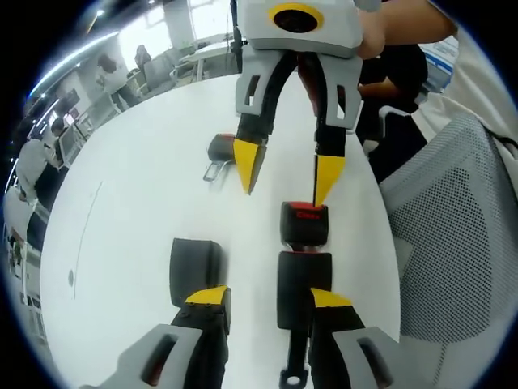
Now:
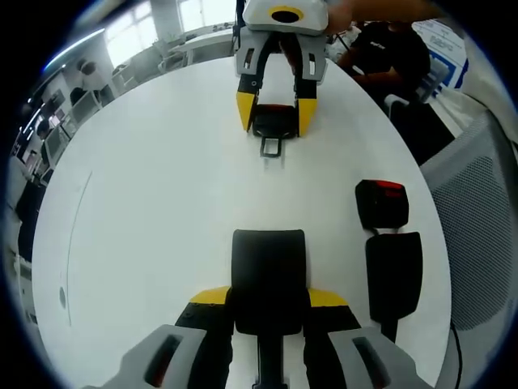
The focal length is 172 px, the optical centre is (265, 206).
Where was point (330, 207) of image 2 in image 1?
[257, 222]
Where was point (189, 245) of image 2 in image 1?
[159, 240]
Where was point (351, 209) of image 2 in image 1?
[276, 225]
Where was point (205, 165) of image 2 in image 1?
[177, 185]
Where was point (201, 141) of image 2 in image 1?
[179, 165]
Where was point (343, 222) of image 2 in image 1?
[265, 235]
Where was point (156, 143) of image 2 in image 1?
[149, 164]
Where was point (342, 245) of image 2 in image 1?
[259, 253]
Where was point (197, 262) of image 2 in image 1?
[161, 252]
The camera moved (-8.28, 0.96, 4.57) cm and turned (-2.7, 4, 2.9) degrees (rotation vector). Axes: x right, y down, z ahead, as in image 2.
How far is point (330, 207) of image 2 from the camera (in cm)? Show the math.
Same point in image 1: (257, 222)
Lens distortion: small
Corrected for the turn = (257, 222) rotated by (2.7, -4, -2.9) degrees = (246, 215)
Disparity in x = 246 - 330 = -84 px
Pixels from centre = 246 - 265 = -19 px
Depth = (focal length * move right - pixels from centre * move ahead) / disparity = (172 * (-8.28) - (-19) * 4.57) / (-84) = (-1424.16 - (-86.83)) / (-84) = -1337.33 / (-84) = 15.9 cm
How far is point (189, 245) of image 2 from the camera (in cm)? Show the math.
Same point in image 1: (159, 240)
Lens distortion: too large to triangulate
Depth by eye: about 13.6 cm
